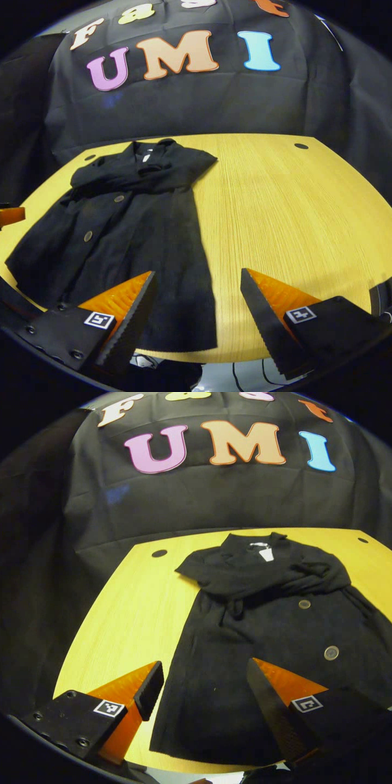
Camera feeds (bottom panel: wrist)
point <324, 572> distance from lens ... 26.4 cm
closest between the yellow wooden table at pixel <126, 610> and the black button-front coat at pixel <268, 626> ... The black button-front coat
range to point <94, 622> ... 30.5 cm
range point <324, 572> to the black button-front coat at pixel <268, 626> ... 17.6 cm
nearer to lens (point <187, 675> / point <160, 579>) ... Point <187, 675>
